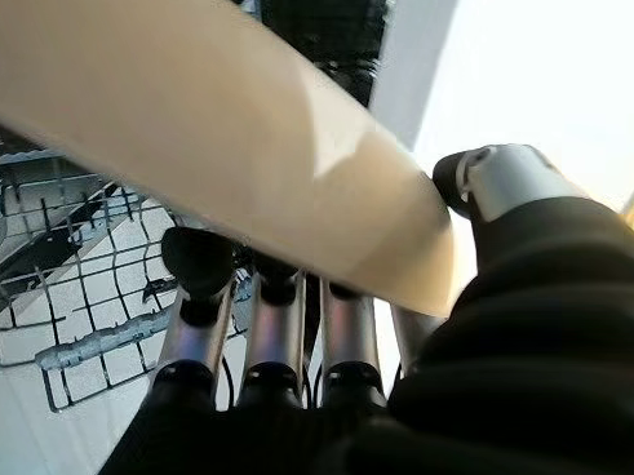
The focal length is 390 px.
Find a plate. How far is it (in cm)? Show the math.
Position in the image: (185, 90)
Endpoints: (123, 182), (229, 2)
Size in the image = sqrt((229 - 123)^2 + (182 - 2)^2) = 209 px
Actual size ≈ 3.6 cm
Depth = focal length * actual size / size in the image = 390 * 3.6 / 209 = 6.7 cm
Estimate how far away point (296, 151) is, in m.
0.073
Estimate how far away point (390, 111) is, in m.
0.219
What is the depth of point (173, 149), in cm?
6.4
